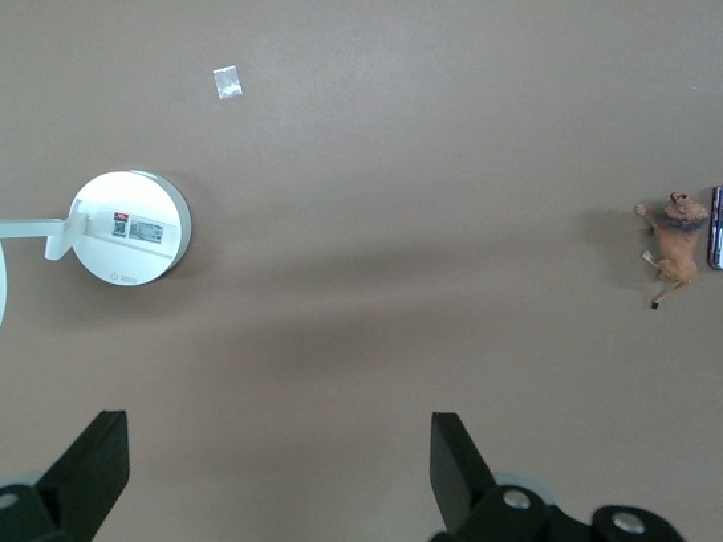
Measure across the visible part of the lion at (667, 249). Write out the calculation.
Real size ≈ 5.6 cm
Edge pixels: (640, 253), (697, 245)
Apparent size = sqrt((697 - 640)^2 + (253 - 245)^2) = 58 px
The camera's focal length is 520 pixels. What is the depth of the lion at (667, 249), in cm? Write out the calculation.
Depth = focal length * real size / apparent size = 520 * 5.6 / 58 = 50.2 cm
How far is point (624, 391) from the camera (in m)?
0.552
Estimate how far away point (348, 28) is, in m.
0.512
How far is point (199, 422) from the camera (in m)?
0.579
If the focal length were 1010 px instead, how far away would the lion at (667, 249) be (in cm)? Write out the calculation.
Depth = focal length * real size / apparent size = 1010 * 5.6 / 58 = 97.5 cm
